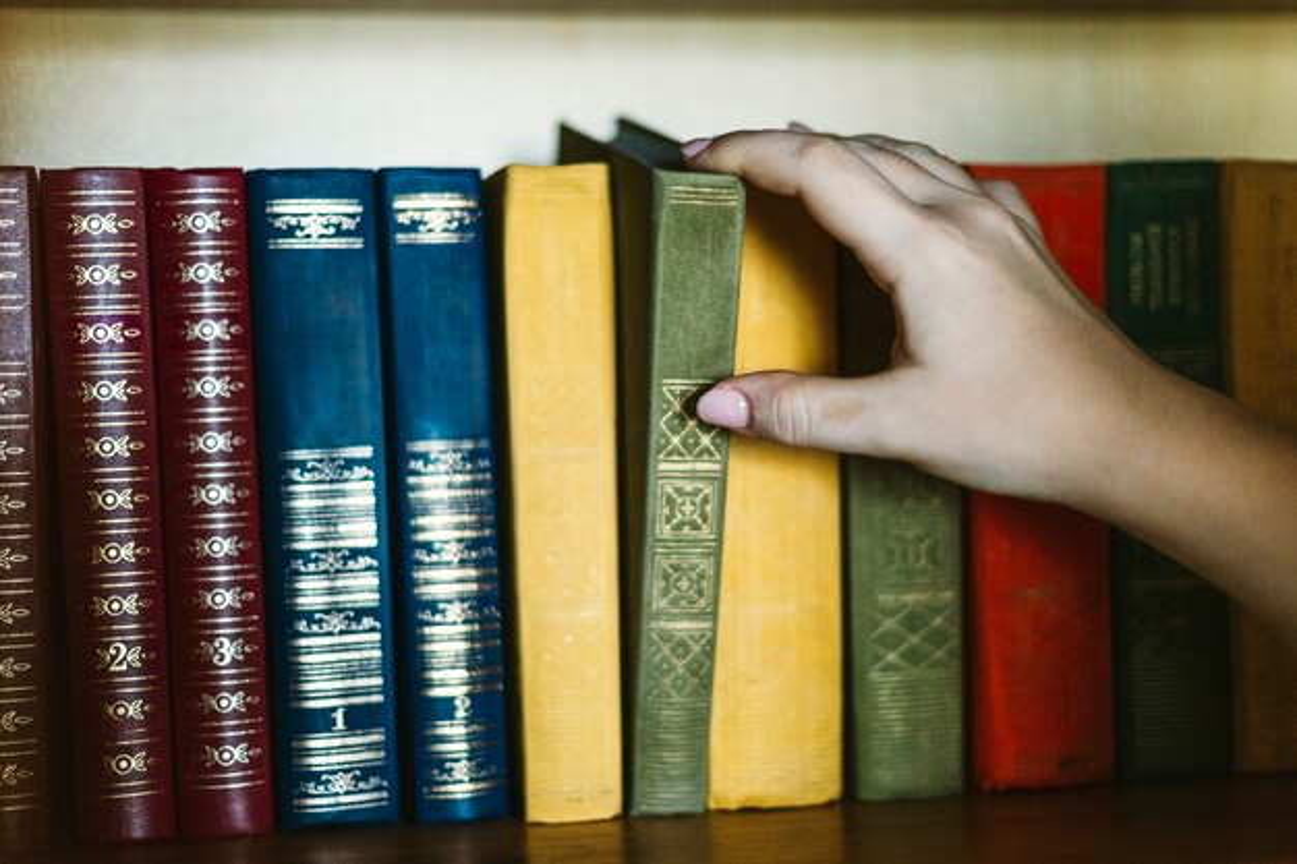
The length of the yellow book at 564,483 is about 20.4 centimeters.
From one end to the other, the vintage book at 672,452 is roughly 20.5 centimeters.
